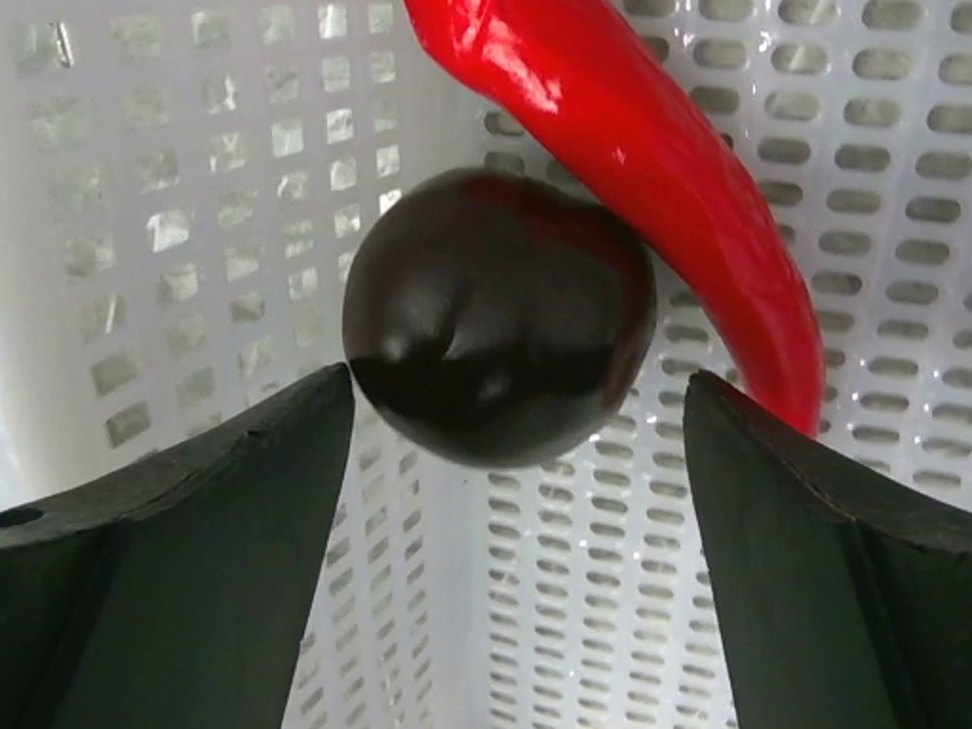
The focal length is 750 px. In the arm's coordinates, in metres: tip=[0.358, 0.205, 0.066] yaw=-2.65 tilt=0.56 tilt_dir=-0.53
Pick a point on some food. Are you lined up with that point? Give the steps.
Food: pixel (501, 295)
Going straight down, the gripper lands at: (513, 385)
Error right in the image ≈ 0.001 m
Error up in the image ≈ 0.022 m
Image right, in the arm's axes = (cos(yaw), sin(yaw)) = (cos(-2.65), sin(-2.65)) = (-0.882, -0.472)
Image up, in the arm's axes = (-sin(yaw), cos(yaw)) = (0.472, -0.882)
Move = error right × image right + error up × image up = 0.001 × (-0.882, -0.472) + 0.022 × (0.472, -0.882) = (0.010, -0.020) m
New position = tip + move = (0.358, 0.205) + (0.010, -0.020) = (0.368, 0.185) m
Length of the move = √(0.010² + (-0.020)²) = 0.022 m
Lined up (within 0.02 m)? 0.022 ≥ 0.02, so no
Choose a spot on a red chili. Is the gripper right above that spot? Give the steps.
Red chili: pixel (501, 10)
Going straight down, the gripper lands at: (513, 385)
Error right in the image ≈ -0.005 m
Error up in the image ≈ 0.069 m
Image right, in the arm's axes = (cos(yaw), sin(yaw)) = (cos(-2.65), sin(-2.65)) = (-0.882, -0.472)
Image up, in the arm's axes = (-sin(yaw), cos(yaw)) = (0.472, -0.882)
Move = error right × image right + error up × image up = -0.005 × (-0.882, -0.472) + 0.069 × (0.472, -0.882) = (0.037, -0.058) m
New position = tip + move = (0.358, 0.205) + (0.037, -0.058) = (0.395, 0.147) m
Length of the move = √(0.037² + (-0.058)²) = 0.069 m
Lined up (within 0.02 m)? 0.069 ≥ 0.02, so no
